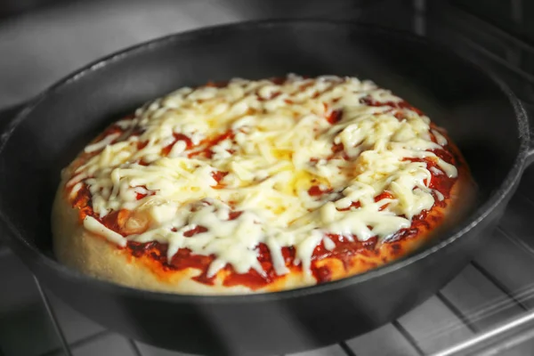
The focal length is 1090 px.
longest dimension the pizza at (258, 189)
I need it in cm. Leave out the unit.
21.7
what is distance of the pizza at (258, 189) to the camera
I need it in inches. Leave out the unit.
22.1
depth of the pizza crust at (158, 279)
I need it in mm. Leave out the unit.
529
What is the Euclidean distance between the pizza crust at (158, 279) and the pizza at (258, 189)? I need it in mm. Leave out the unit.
72
